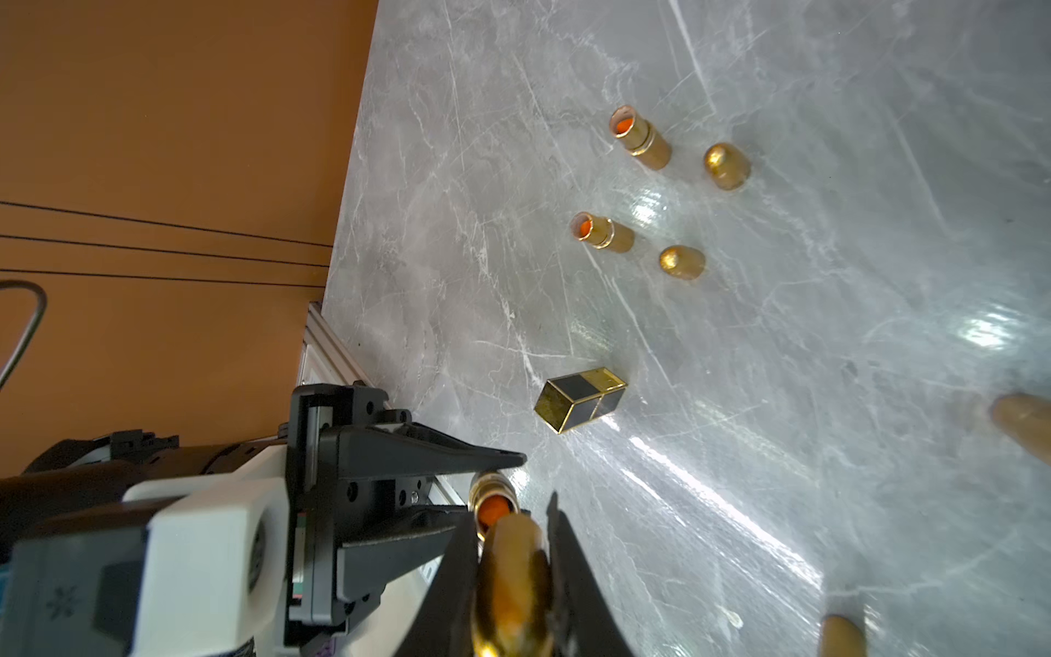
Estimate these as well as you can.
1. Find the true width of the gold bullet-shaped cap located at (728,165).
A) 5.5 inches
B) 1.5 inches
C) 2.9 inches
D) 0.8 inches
D) 0.8 inches
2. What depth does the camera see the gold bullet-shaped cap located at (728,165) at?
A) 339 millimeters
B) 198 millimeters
B) 198 millimeters
